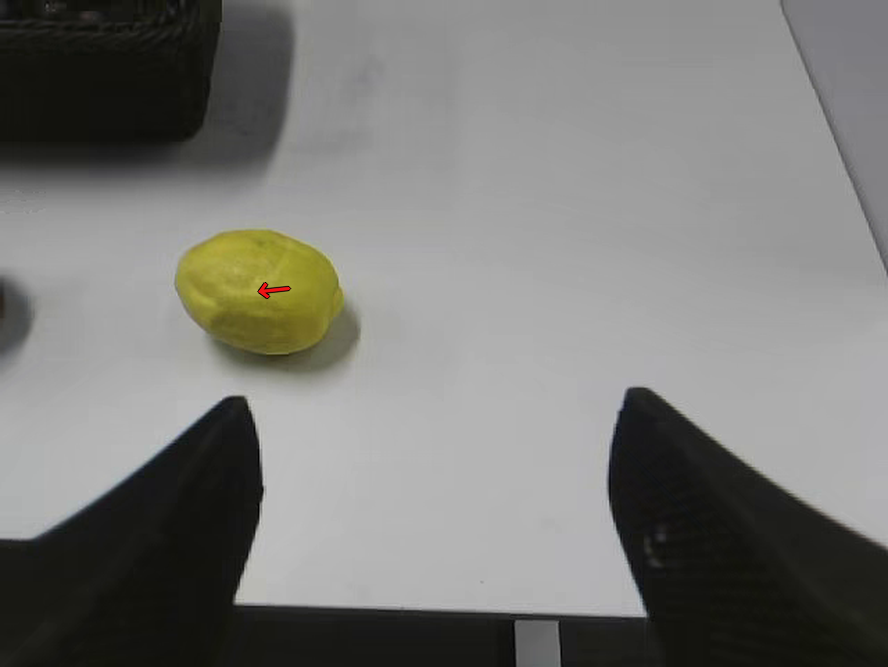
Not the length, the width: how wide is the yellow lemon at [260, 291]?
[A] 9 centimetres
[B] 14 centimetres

A

